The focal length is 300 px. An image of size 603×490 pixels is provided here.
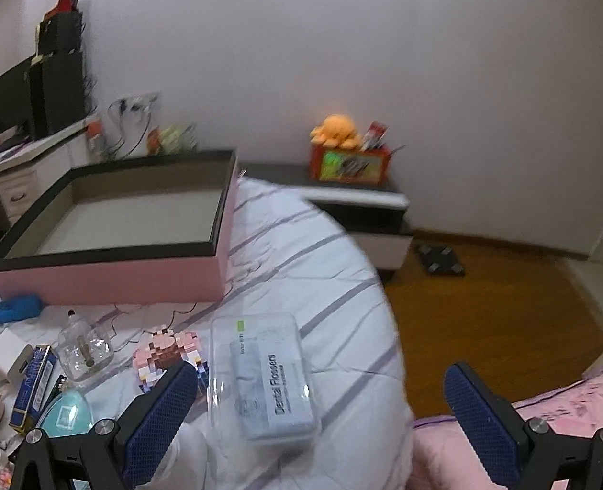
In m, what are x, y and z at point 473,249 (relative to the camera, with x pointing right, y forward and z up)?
(0.887, 1.344, 0.000)

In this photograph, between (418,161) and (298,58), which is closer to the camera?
(298,58)

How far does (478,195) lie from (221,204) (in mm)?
1406

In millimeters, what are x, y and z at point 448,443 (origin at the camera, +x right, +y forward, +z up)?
(155, 230, -206)

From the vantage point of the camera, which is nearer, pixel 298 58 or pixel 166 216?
pixel 166 216

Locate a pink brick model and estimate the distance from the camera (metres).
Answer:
[169, 354], 0.141 metres

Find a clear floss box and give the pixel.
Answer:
[262, 378]

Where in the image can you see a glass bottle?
[84, 349]

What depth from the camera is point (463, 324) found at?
36.89 inches

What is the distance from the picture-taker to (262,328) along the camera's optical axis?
0.159 m

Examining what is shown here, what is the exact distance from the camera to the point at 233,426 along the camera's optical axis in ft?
0.406

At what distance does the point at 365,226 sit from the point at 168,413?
93.8cm

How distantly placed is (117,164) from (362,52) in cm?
95.9

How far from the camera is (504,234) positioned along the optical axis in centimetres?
140.0

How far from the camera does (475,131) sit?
41.95 inches

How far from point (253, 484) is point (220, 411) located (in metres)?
0.042

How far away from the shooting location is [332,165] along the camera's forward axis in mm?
982

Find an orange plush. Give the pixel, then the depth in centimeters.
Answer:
[339, 132], 93.6 centimeters

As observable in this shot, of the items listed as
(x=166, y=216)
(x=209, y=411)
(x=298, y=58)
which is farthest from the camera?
(x=298, y=58)

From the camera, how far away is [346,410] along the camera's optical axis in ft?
0.446

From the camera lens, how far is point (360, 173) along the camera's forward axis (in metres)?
1.006
